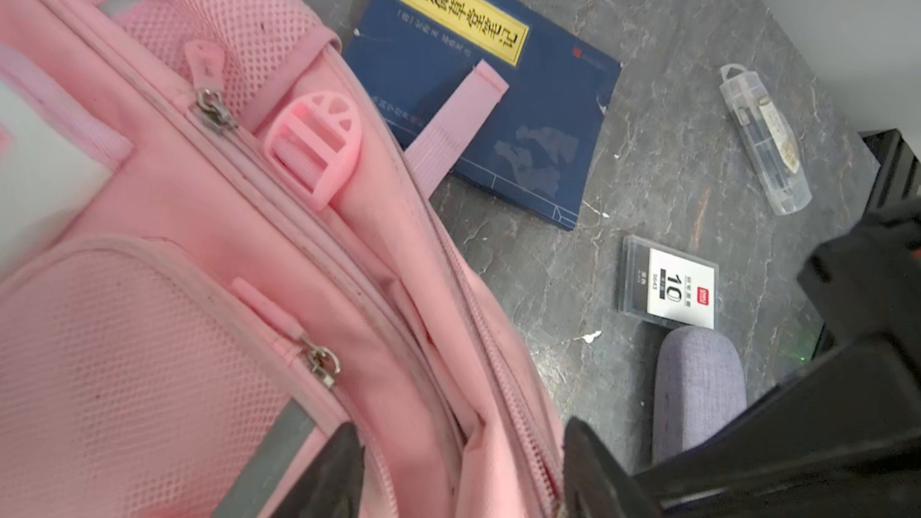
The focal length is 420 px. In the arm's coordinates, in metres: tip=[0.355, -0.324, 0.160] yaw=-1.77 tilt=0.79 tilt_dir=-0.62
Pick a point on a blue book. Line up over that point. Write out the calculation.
Blue book: pixel (545, 110)
Where the gripper would land: (409, 405)
Error right in the picture ≈ 0.121 m
Error up in the picture ≈ 0.158 m
Picture right, in the arm's axes = (cos(yaw), sin(yaw)) = (cos(-1.77), sin(-1.77)) = (-0.198, -0.980)
Picture up, in the arm's axes = (-sin(yaw), cos(yaw)) = (0.980, -0.198)
Move = error right * picture right + error up * picture up = 0.121 * (-0.198, -0.980) + 0.158 * (0.980, -0.198) = (0.131, -0.150) m
Goal = tip + move = (0.355, -0.324) + (0.131, -0.150) = (0.486, -0.474) m
Length of the move = sqrt(0.131^2 + (-0.150)^2) = 0.199 m
Lined up before the move (within 0.02 m)? 0.199 >= 0.02, so no
